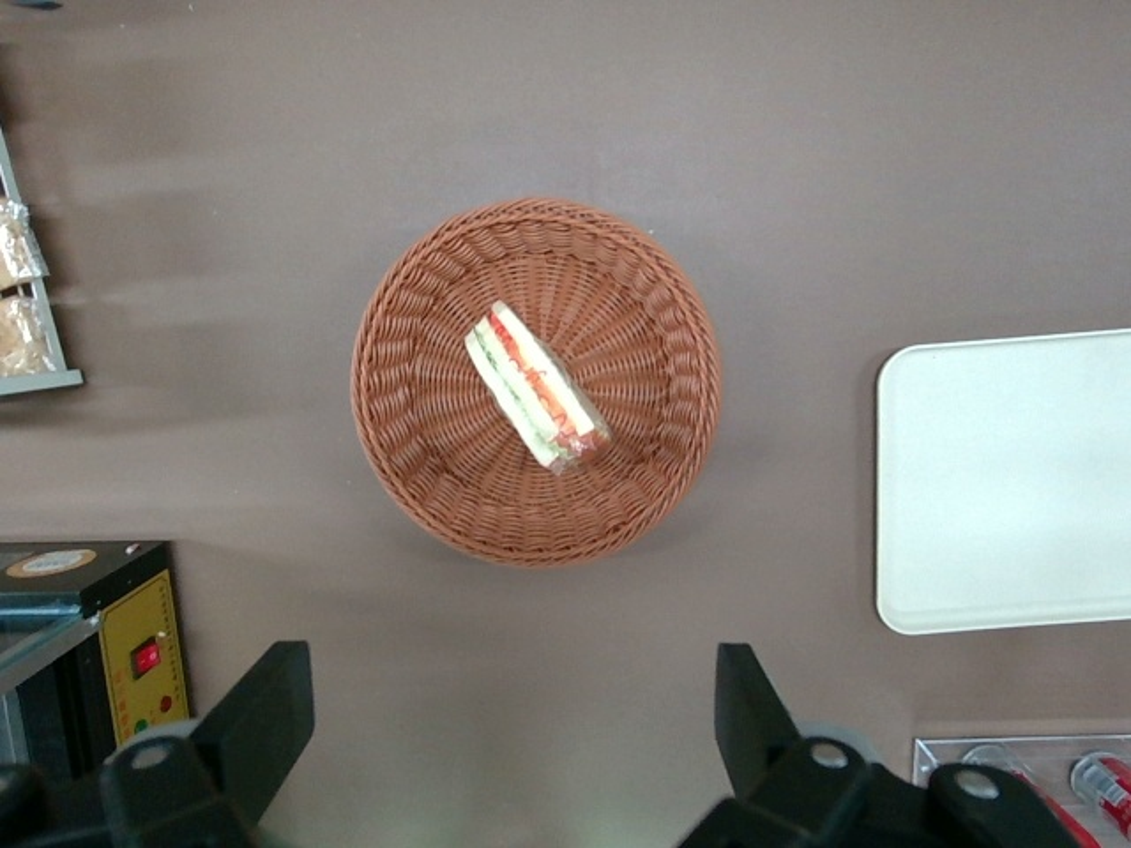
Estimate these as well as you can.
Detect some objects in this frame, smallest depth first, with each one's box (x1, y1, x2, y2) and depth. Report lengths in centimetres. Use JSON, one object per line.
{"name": "wrapped sandwich", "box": [465, 302, 611, 473], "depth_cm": 47.7}
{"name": "black and yellow machine", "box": [0, 542, 191, 781], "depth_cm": 51.5}
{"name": "plastic wrapped bread", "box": [0, 297, 55, 376], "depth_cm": 56.9}
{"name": "brown wicker basket", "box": [352, 200, 721, 567], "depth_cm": 57.2}
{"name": "gray rack", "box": [0, 127, 83, 396], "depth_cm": 57.8}
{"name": "white tray", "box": [877, 330, 1131, 634], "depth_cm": 60.9}

